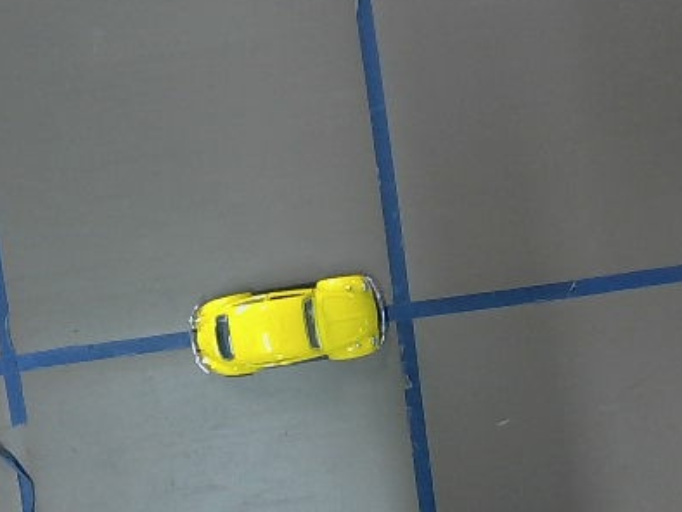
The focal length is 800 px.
Estimate how far from the lens the point at 540,102 is.
Looks like 47.8 cm.
How far back from the lens is the point at 26,104?
I'd say 48.6 cm.
Please compute the straight-line distance between the point at 227,82 and the point at 208,128.
About 2.9 cm.
What is the distance between the camera and the point at 208,128?
48.3 cm.
What distance is the point at 227,82 from the camera at?
Maybe 48.3 cm.
How far does the camera sit from the point at 447,329?
The camera is 47.7 cm from the point at 447,329.
